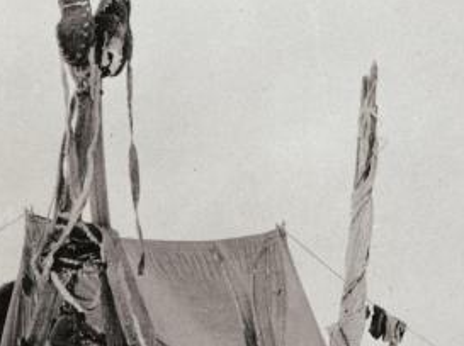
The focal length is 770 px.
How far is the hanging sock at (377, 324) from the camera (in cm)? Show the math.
Endpoints: (379, 306), (375, 339)
True size ~ 27.7 cm
Size in pixels = sqrt((379 - 375)**2 + (339 - 306)**2) = 33 px
Distance = focal length * true size / size in pixels = 770 * 27.7 / 33 = 646.3 cm
